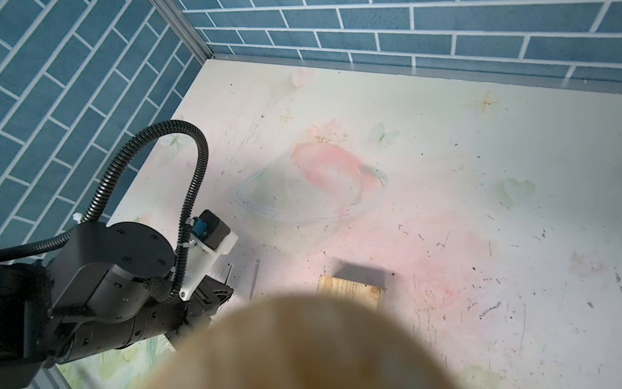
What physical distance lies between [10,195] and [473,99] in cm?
84.5

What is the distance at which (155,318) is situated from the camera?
260 mm

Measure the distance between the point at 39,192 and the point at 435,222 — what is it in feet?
2.47

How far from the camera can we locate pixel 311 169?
0.48 meters

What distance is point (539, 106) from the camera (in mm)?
389

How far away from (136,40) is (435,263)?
0.76 metres

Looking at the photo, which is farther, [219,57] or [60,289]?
[219,57]

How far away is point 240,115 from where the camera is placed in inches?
24.03

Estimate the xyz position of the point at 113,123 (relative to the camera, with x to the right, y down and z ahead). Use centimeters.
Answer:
(-46.1, -15.4, 65.2)

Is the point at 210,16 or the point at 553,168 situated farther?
the point at 210,16

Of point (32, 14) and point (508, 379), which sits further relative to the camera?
point (32, 14)

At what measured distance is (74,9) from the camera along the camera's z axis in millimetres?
555

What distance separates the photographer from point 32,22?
0.51 meters

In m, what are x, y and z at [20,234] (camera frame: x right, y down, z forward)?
(-0.597, 0.076, 0.556)

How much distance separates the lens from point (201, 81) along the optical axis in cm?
72.2

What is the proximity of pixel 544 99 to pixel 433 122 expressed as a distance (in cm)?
14.1

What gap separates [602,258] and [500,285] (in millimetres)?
103

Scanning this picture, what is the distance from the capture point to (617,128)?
345mm

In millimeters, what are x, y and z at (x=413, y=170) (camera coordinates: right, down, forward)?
(153, -32, 417)

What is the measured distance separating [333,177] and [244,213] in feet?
0.56

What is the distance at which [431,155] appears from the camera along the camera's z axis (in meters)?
0.42

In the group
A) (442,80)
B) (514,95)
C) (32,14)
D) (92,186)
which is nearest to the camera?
(514,95)

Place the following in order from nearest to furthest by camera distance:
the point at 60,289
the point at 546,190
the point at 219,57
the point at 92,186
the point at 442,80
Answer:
the point at 60,289 < the point at 546,190 < the point at 442,80 < the point at 92,186 < the point at 219,57
